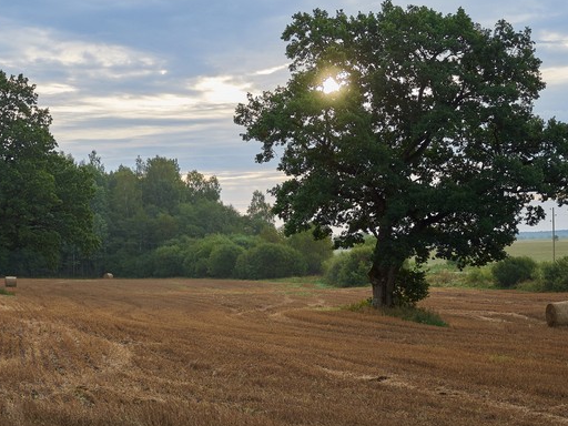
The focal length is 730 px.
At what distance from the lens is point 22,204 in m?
47.1

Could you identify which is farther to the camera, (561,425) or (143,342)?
(143,342)

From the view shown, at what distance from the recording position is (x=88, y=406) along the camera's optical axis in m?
10.6

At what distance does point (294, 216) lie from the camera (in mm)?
30394

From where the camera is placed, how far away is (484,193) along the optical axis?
28.6 meters

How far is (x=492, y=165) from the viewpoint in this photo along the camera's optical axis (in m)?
28.3

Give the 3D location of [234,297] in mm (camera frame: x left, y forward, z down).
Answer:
(3324, 48895, 5718)

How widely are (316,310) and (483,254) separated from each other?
8837 mm

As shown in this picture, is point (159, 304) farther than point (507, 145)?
Yes

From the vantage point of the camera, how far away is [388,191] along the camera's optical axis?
97.6 ft

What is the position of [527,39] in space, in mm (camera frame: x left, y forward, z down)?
(-9594, 29833, -6824)

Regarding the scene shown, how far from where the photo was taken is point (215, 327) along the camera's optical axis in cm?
2464

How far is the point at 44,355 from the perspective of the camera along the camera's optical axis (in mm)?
16254

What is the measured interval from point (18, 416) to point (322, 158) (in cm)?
2215

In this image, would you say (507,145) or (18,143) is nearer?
(507,145)

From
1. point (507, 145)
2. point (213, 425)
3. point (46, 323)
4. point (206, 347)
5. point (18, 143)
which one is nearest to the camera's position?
point (213, 425)

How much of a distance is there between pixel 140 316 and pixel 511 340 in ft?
48.5

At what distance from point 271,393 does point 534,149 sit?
67.5ft

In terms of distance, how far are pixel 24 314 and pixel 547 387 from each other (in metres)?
21.7

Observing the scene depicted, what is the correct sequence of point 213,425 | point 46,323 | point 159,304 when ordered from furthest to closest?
point 159,304 → point 46,323 → point 213,425

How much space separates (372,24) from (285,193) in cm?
770

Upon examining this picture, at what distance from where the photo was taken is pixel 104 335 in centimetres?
2111

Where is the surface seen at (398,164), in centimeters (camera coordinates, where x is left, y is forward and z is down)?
(-447, 2897, -187)
